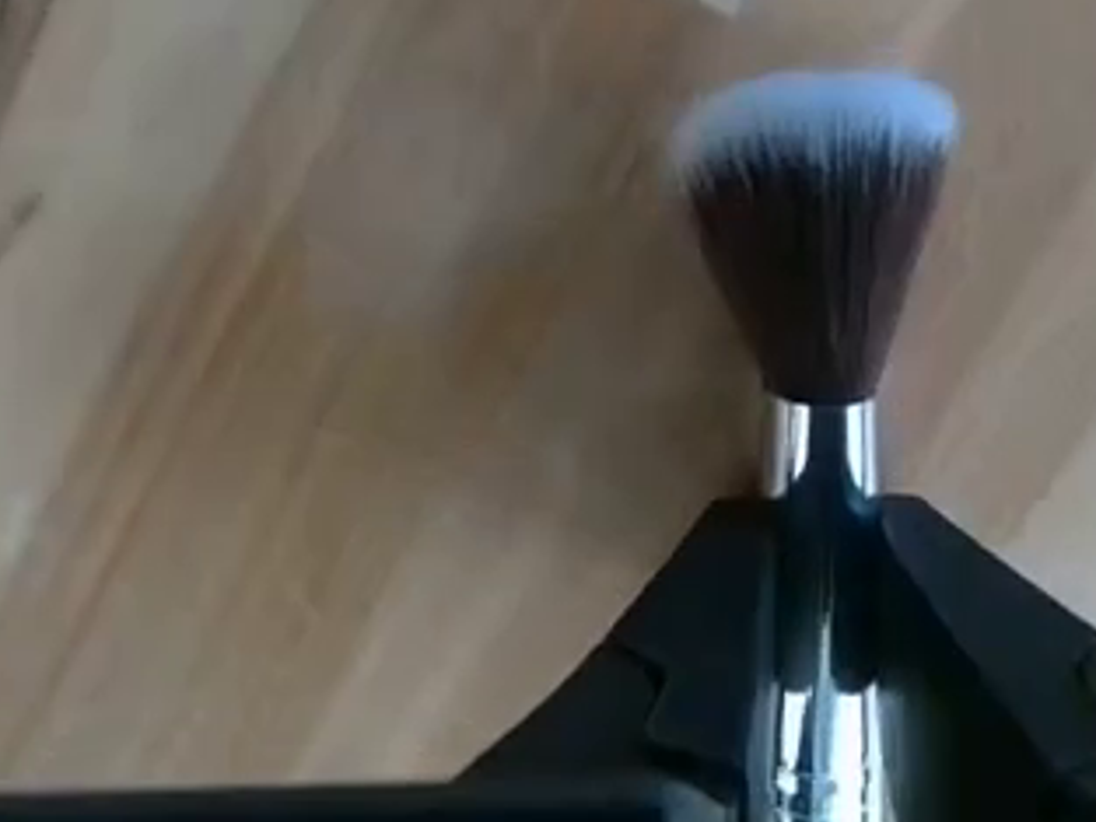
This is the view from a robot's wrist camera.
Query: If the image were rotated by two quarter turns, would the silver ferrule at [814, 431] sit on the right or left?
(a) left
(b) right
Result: (a)
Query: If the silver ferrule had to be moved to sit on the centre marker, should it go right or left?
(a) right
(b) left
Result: (b)
